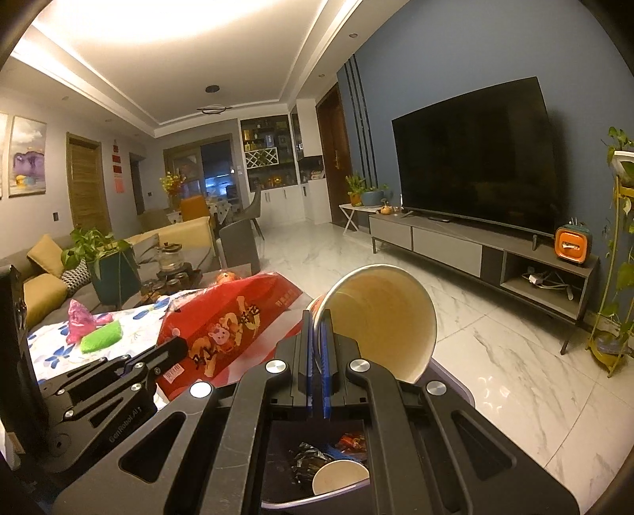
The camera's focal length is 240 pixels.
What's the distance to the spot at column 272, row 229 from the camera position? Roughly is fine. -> Estimated at 465 cm.
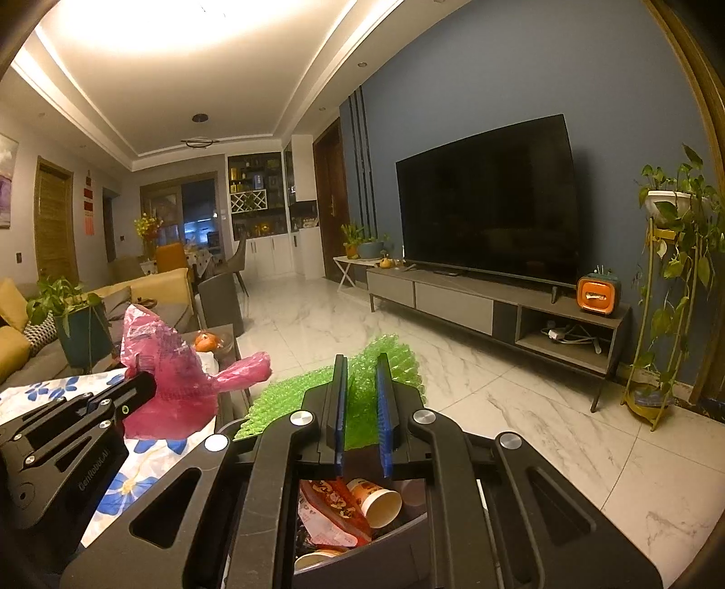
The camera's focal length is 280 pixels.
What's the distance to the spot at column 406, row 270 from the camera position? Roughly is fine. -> Estimated at 217 cm.
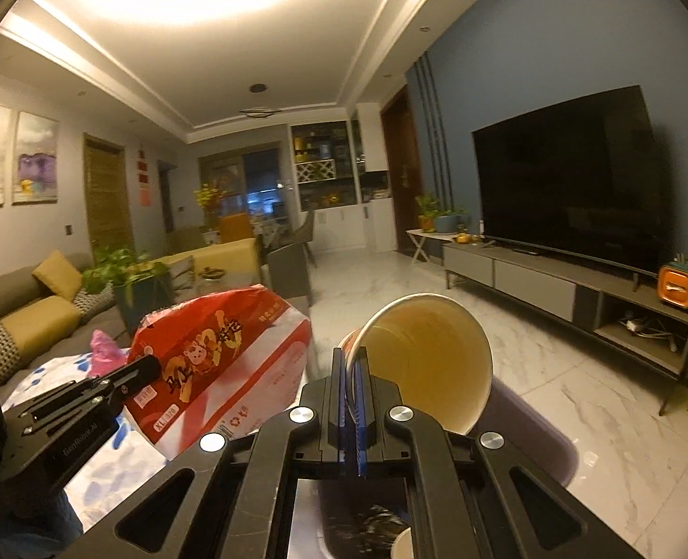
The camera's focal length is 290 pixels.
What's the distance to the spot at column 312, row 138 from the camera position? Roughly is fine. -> Estimated at 474 cm.
